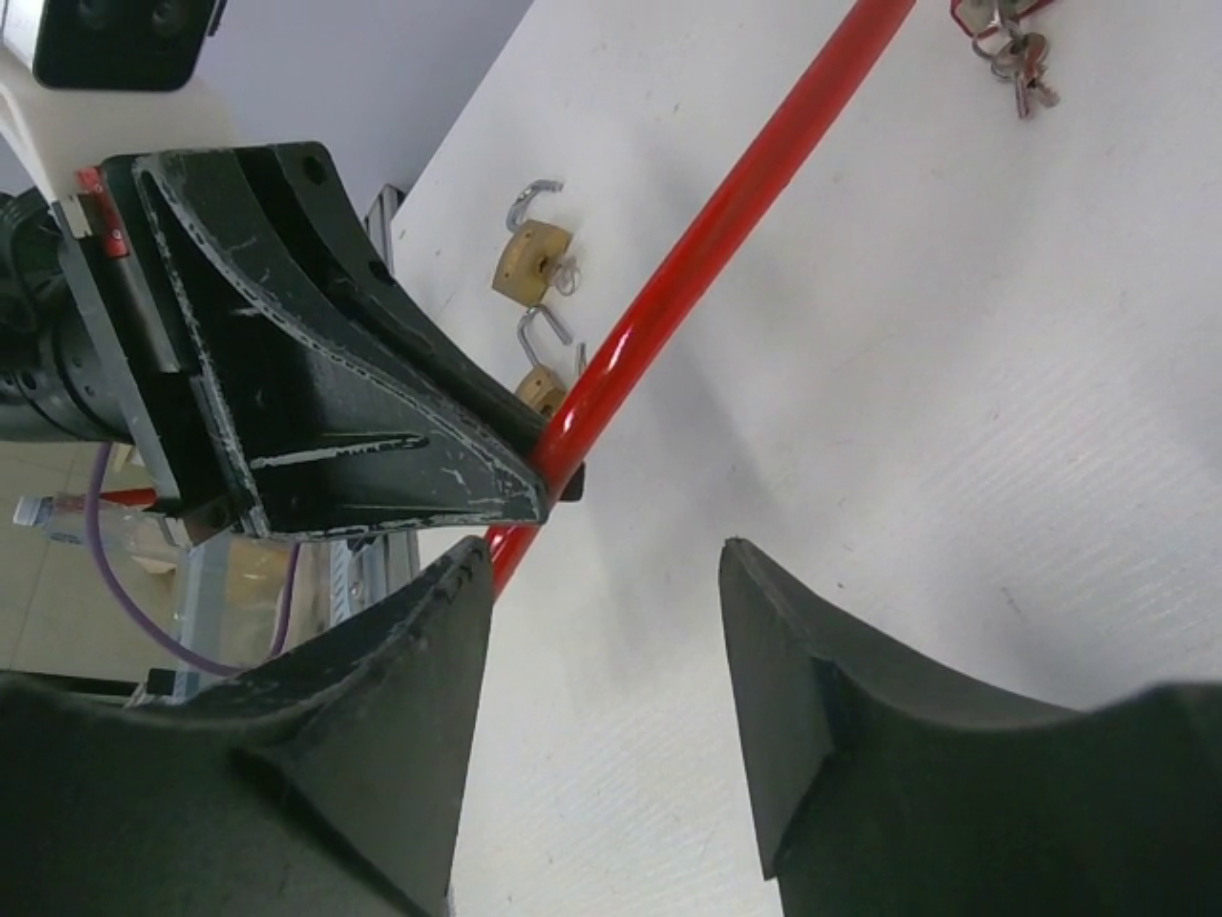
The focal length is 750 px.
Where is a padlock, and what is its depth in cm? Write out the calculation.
Pixel: (531, 256)
Edges: (512, 299), (549, 224)
Apparent span = √((549 - 512)² + (299 - 224)²) = 84 px
Physical span ≈ 4.7 cm
Depth = focal length × physical span / apparent span = 750 × 4.7 / 84 = 42.0 cm
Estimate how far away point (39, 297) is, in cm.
21.4
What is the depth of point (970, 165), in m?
0.238
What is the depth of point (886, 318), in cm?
24.5
